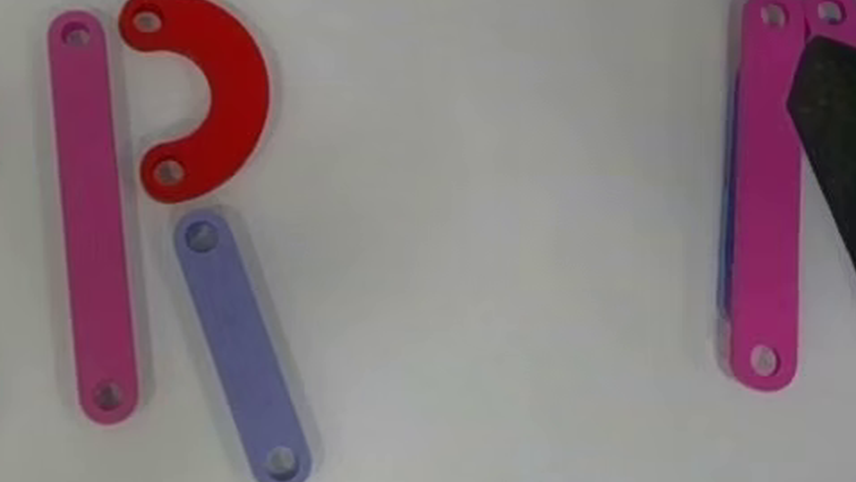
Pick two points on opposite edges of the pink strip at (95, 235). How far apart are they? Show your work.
Real size: about 13.0 cm
Edges: (76, 11), (111, 423)
Apparent size = sqrt((111 - 76)^2 + (423 - 11)^2) = 413 px
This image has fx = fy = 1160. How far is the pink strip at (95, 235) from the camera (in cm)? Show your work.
Distance from the camera = focal length * real size / apparent size = 1160 * 13.0 / 413 = 36.5 cm
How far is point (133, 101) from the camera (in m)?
0.373
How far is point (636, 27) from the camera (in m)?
0.387
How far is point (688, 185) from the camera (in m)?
0.373
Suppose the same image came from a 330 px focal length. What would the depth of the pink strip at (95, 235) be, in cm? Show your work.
Distance from the camera = focal length * real size / apparent size = 330 * 13.0 / 413 = 10.4 cm
